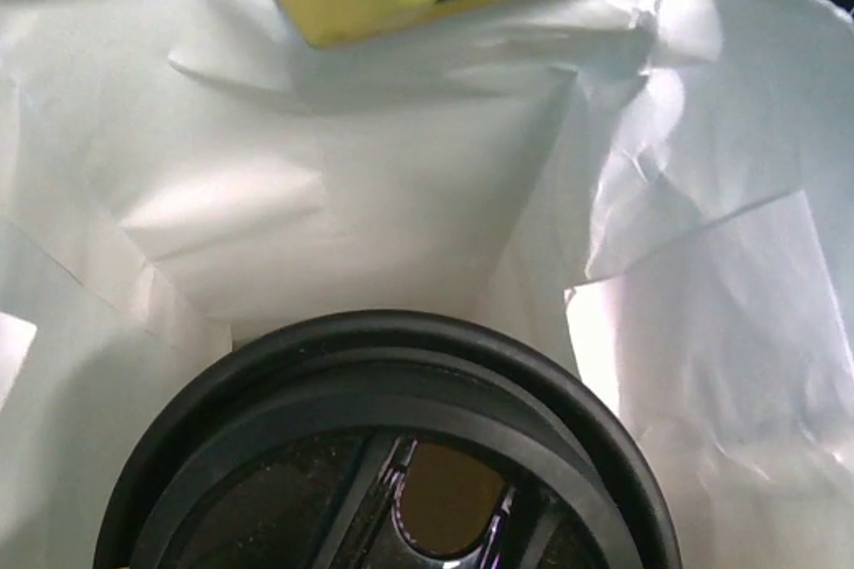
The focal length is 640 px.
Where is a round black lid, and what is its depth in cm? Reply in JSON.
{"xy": [387, 530], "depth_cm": 8.4}
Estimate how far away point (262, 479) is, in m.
0.082
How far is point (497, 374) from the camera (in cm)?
9.3
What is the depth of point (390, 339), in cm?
9.1
